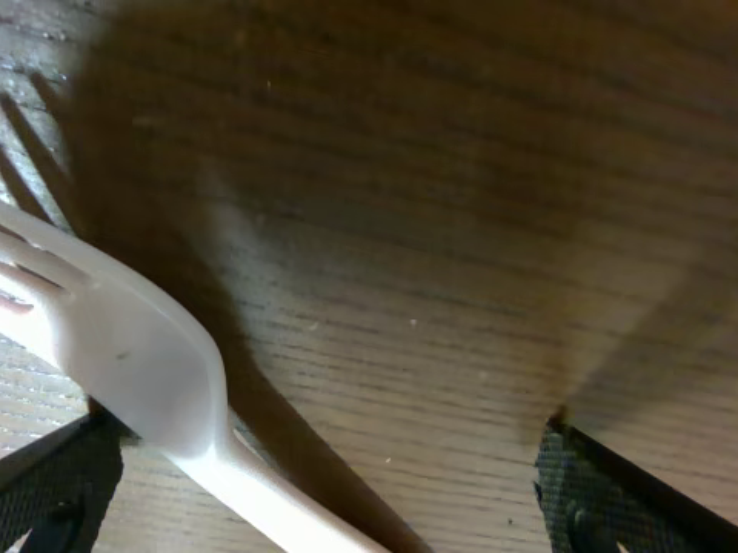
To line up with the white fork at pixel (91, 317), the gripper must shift left.
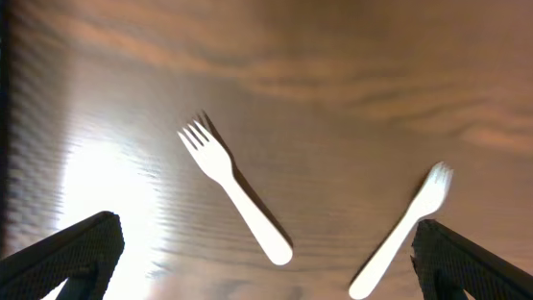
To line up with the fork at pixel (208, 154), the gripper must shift left.
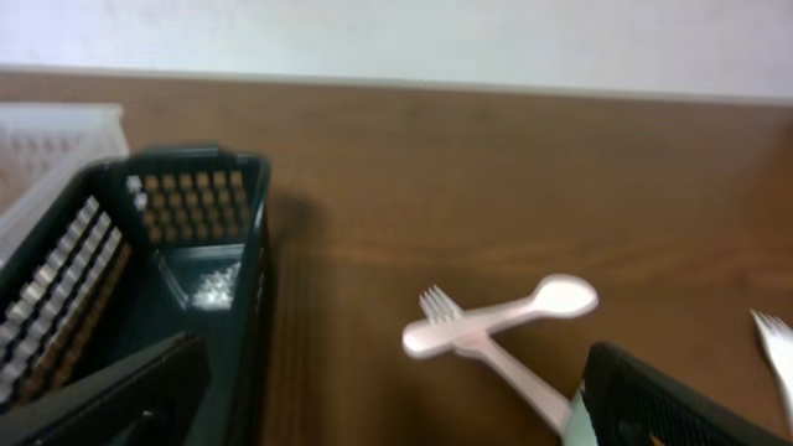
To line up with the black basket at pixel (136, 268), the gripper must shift left.
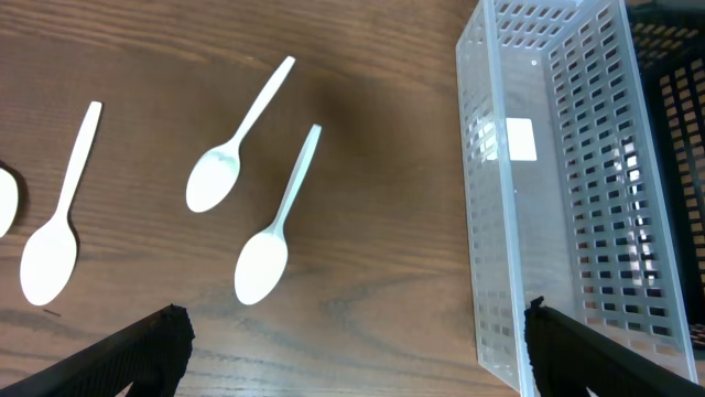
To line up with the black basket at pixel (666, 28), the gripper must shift right.
